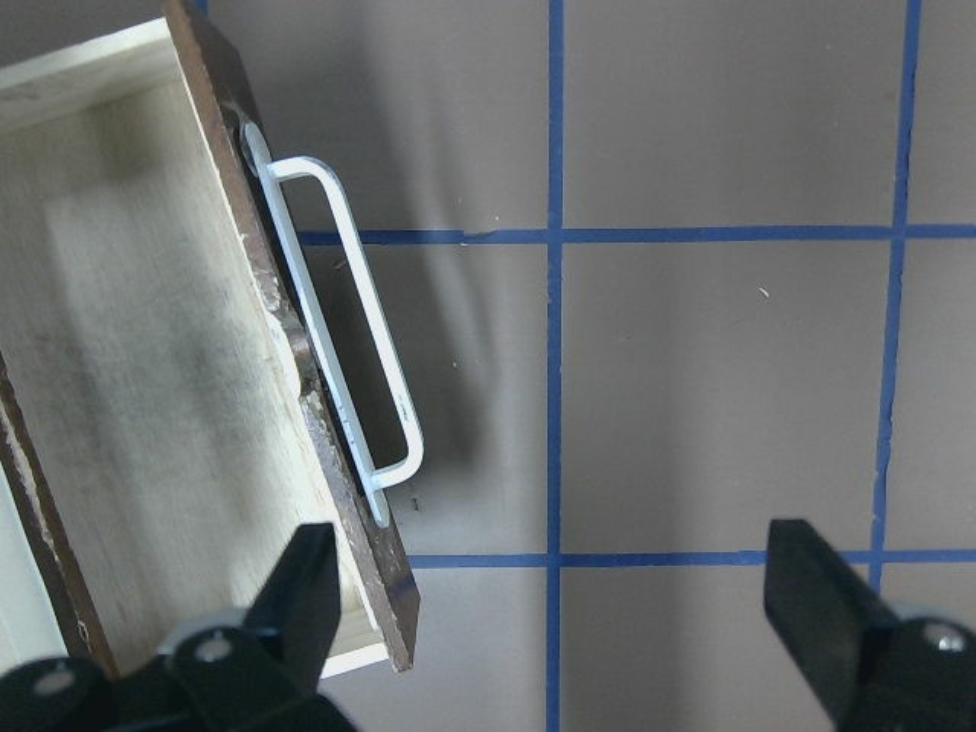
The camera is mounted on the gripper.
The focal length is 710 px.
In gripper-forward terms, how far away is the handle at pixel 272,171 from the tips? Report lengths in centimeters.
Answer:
19.4
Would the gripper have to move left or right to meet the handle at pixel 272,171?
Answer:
left
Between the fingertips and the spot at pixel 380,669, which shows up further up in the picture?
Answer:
the fingertips
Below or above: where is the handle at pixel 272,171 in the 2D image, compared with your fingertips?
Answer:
above
